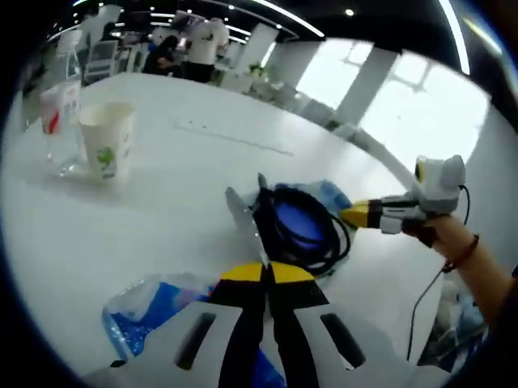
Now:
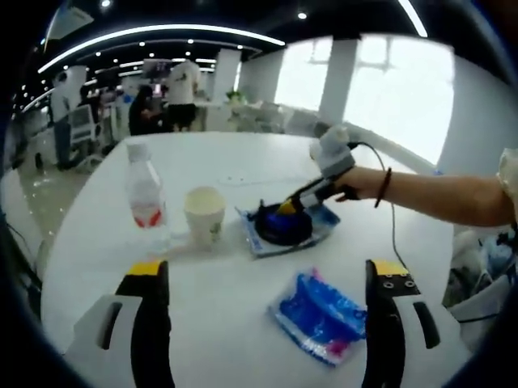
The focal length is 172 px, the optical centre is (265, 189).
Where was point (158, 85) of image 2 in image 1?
[183, 38]
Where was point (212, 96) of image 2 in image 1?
[236, 65]
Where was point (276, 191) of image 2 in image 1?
[235, 150]
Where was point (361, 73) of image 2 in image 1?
[391, 86]
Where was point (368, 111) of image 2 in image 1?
[387, 125]
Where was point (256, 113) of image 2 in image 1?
[273, 93]
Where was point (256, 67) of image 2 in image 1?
[288, 51]
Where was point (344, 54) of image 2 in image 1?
[380, 63]
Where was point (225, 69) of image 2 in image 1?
[257, 43]
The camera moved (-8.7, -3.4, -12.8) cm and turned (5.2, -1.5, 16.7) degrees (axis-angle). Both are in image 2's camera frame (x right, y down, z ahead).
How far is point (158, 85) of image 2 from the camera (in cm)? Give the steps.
Same point in image 1: (183, 38)
Lens distortion: too large to triangulate
Depth by eye ≈ 215.4 cm
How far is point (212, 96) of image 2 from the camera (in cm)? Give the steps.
Same point in image 1: (236, 65)
Lens distortion: too large to triangulate
Depth by eye ≈ 478.3 cm
